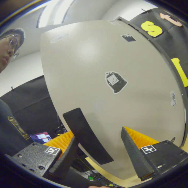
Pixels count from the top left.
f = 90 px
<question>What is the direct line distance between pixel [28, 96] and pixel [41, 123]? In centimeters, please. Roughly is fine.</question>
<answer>62 centimeters.</answer>
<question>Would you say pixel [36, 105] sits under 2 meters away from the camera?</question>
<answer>Yes.</answer>
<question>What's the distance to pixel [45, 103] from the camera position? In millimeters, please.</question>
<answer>1259 millimeters.</answer>
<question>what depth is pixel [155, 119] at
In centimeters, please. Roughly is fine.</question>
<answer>14 centimeters.</answer>
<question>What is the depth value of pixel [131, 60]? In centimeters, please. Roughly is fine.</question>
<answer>16 centimeters.</answer>
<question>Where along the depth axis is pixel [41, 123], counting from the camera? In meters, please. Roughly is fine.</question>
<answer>1.14 meters.</answer>
